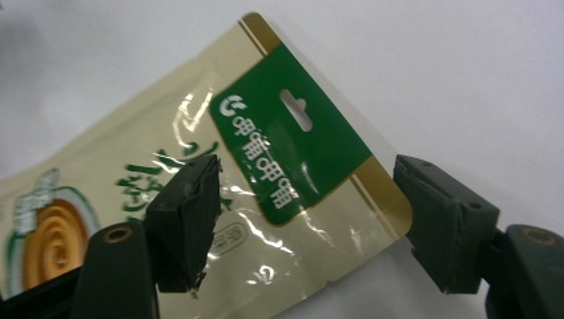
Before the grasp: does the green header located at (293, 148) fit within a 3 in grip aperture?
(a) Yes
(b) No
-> (a) Yes
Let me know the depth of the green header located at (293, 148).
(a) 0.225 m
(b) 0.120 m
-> (b) 0.120 m
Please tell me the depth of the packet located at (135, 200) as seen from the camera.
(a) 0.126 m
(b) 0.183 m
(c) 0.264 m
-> (a) 0.126 m
